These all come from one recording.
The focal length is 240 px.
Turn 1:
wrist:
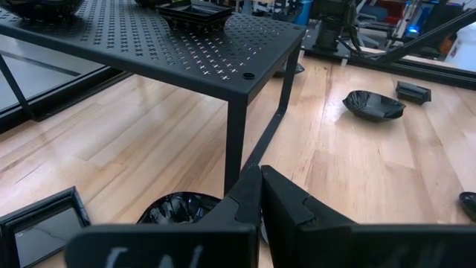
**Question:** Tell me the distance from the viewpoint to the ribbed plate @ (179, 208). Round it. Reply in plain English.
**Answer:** In this image, the depth of the ribbed plate @ (179, 208) is roughly 21 centimeters.

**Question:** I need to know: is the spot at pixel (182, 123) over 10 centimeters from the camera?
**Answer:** Yes

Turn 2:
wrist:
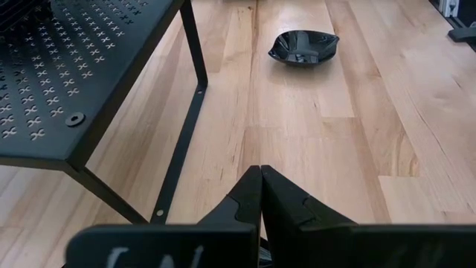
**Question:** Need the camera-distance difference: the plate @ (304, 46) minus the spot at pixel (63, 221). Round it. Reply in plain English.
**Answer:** Measured from the camera, the plate @ (304, 46) sits behind the spot at pixel (63, 221) by 13 centimeters.

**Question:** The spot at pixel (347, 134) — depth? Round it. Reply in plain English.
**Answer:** The photo places the spot at pixel (347, 134) at a depth of 28 centimeters.

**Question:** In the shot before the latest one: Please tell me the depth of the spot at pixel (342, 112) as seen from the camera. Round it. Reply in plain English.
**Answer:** The depth of the spot at pixel (342, 112) is 43 centimeters.

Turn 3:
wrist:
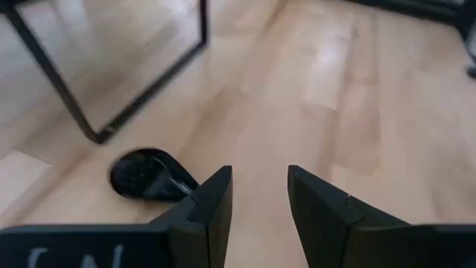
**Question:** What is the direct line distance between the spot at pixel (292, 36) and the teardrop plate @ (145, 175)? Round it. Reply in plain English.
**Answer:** A string stretched from the spot at pixel (292, 36) to the teardrop plate @ (145, 175) would measure 32 centimeters.

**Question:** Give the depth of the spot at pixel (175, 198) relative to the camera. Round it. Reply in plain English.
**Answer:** The spot at pixel (175, 198) appears at a camera distance of 18 centimeters.

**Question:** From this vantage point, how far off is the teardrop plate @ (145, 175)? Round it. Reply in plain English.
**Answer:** The photo places the teardrop plate @ (145, 175) at a depth of 20 centimeters.

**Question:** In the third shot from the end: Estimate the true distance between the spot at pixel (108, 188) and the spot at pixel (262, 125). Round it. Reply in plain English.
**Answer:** The distance of the spot at pixel (108, 188) from the spot at pixel (262, 125) is about 23 centimeters.

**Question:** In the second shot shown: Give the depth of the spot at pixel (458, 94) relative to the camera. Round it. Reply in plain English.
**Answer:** The depth at the spot at pixel (458, 94) is 31 centimeters.

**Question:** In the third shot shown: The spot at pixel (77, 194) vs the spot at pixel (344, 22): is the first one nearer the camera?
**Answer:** Yes

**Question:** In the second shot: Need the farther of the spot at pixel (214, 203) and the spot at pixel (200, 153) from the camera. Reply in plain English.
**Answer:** For the spot at pixel (214, 203) versus the spot at pixel (200, 153), the deeper object is the spot at pixel (200, 153).

